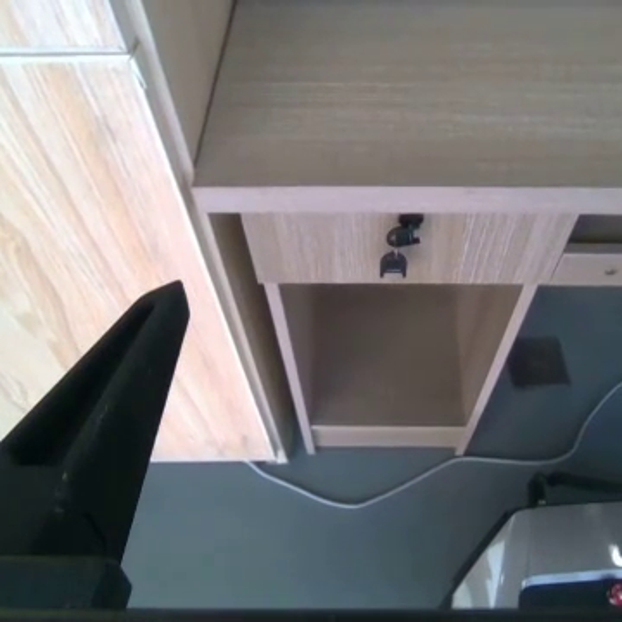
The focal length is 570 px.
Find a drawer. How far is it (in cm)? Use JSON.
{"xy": [311, 247], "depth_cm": 51.8}
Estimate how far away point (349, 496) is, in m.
1.006
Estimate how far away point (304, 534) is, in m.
0.971
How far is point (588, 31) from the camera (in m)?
0.556
